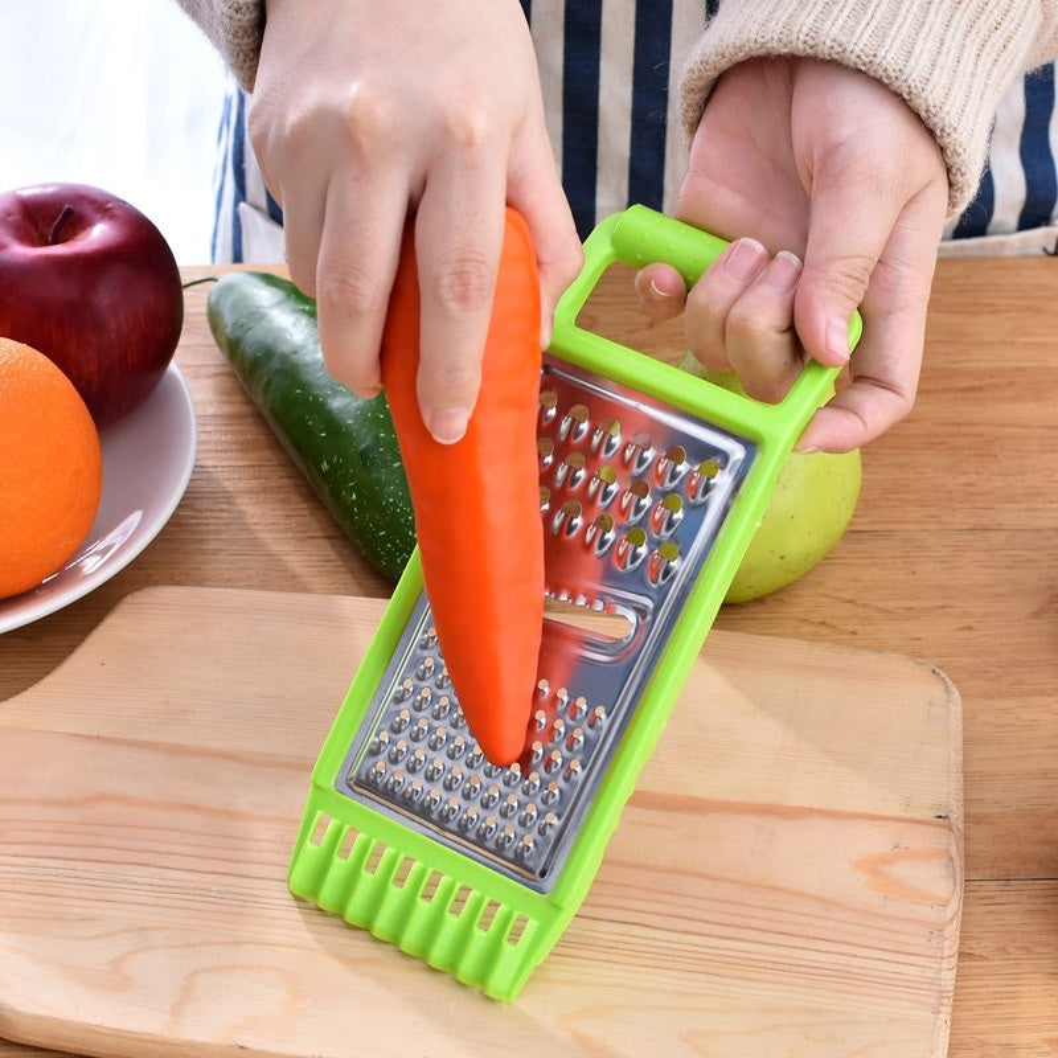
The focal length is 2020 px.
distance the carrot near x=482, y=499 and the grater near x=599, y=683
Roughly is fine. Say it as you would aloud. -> Three inches.
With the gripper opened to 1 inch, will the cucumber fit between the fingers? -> No.
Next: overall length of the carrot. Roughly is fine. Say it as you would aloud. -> Six inches.
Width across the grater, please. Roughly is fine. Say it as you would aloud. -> Three inches.
